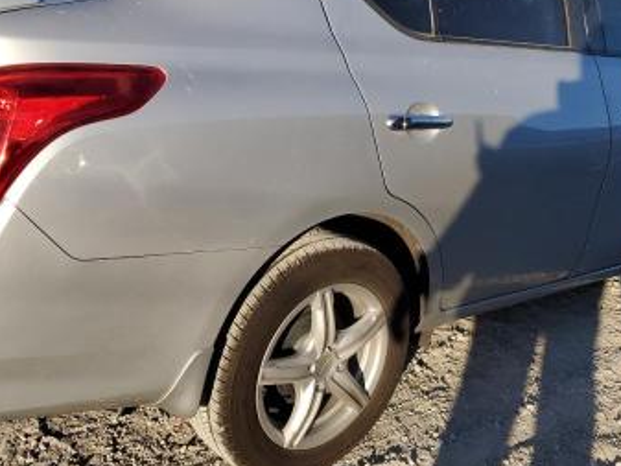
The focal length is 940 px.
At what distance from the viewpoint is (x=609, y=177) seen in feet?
11.0

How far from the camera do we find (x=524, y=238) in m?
3.14

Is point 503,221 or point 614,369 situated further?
point 614,369

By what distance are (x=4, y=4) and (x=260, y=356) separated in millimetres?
1085

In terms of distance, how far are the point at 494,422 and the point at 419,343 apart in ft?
1.24

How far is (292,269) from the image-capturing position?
246cm

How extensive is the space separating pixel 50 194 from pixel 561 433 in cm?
199

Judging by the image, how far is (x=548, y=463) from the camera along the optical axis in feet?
9.95

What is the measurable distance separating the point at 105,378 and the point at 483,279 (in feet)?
4.46

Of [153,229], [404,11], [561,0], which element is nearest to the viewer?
[153,229]

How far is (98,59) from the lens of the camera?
2067 millimetres

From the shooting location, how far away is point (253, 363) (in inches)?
98.1

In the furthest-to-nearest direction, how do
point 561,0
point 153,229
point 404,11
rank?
point 561,0 → point 404,11 → point 153,229

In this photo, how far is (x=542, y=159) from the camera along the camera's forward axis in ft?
10.0

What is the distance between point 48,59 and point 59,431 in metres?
1.35

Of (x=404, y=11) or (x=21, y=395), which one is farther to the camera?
(x=404, y=11)

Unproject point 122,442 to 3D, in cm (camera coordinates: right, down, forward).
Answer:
(-56, 63, 291)

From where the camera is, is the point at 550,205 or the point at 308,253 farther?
the point at 550,205

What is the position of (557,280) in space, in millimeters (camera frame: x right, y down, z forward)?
(895, 171, 3437)

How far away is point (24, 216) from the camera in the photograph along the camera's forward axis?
1.98m

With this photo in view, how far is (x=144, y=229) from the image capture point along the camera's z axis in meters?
2.14

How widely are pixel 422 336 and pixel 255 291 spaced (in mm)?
868

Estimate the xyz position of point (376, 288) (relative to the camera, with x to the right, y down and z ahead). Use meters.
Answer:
(0.19, 0.16, 2.73)
